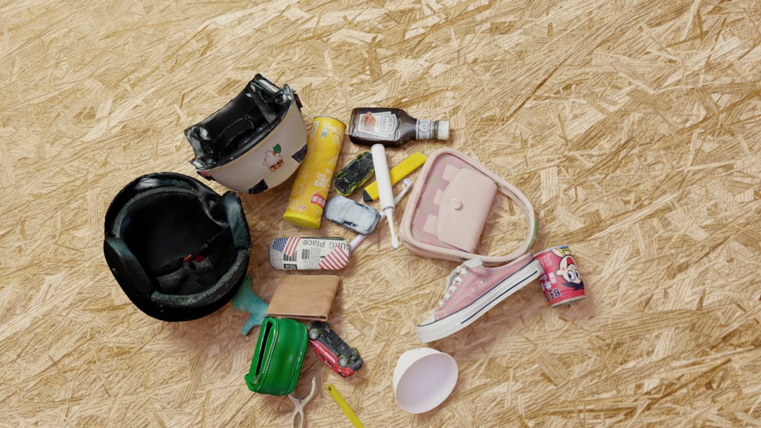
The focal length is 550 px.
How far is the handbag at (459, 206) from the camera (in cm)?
98.5
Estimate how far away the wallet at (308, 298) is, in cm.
99.0
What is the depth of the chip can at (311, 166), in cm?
105.8
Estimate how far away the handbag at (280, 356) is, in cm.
95.3
